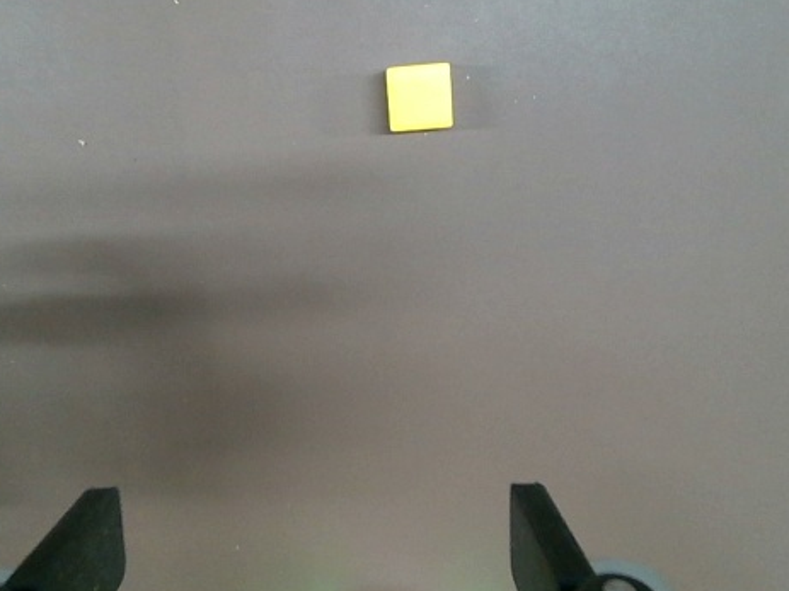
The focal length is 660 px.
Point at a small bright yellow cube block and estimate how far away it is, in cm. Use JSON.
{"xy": [418, 91], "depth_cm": 52.8}
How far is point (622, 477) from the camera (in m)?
0.641
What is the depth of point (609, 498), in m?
0.648
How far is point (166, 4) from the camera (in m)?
0.560
